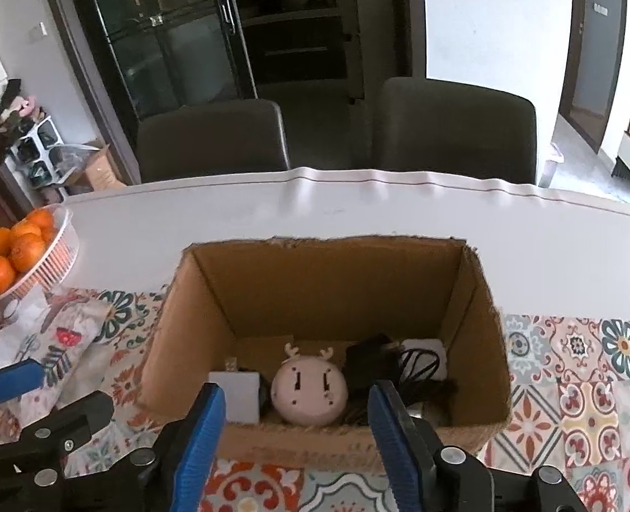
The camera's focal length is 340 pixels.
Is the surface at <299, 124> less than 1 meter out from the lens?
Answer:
No
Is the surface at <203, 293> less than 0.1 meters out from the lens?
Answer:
No
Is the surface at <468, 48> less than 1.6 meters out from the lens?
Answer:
Yes
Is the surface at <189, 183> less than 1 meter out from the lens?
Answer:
Yes
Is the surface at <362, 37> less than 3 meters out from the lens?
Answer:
Yes
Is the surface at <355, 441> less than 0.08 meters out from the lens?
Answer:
No
